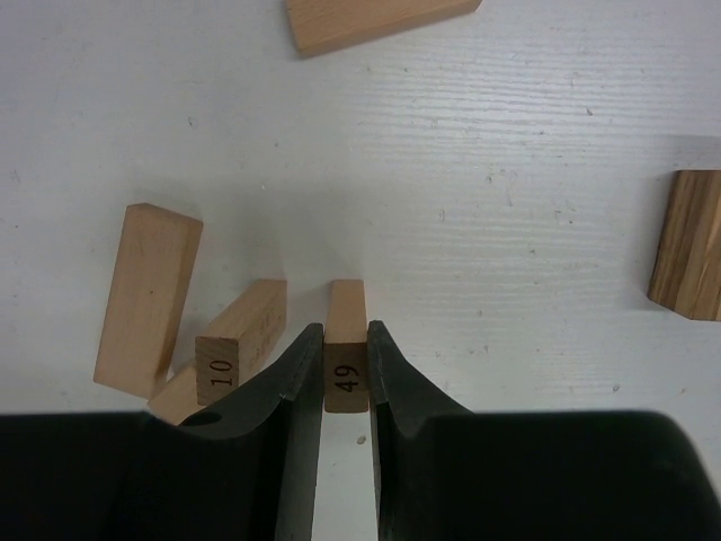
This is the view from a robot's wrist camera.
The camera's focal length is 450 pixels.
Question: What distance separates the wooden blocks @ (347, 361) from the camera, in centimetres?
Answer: 13.5

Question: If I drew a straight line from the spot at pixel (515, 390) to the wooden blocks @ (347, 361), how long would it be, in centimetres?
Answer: 12.1

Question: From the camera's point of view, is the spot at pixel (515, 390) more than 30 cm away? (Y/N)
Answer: N

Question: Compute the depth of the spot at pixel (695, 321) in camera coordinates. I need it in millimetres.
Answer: 208

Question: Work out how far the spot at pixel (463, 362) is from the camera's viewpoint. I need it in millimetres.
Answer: 217

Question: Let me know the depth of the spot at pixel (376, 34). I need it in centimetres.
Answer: 18.0

